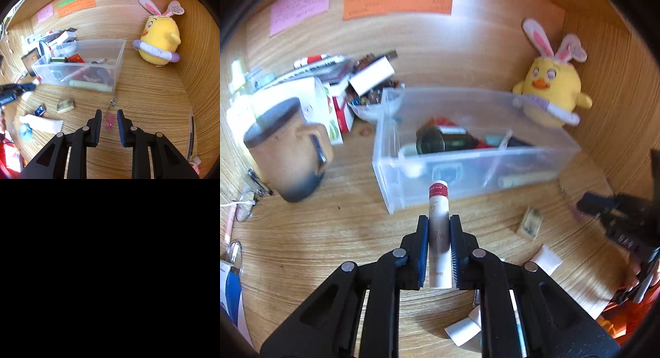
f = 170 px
### How far away from the viewer does the dark round jar at (430, 141) sit? (in cm)
About 17.2 centimeters.

### Do you think the surface at (324, 181) or the surface at (313, 269) is closer to the camera?
The surface at (313, 269).

### How far off is the surface at (504, 75) from whoever took this picture? (in cm)
About 34.8 centimeters.

### Using depth, how far is the dark round jar at (430, 141) from the surface at (342, 150)? (in cm)
About 16.4 centimeters.

### Estimate the true distance between the surface at (444, 179) and the surface at (504, 75). (in cm)
About 35.8 centimeters.

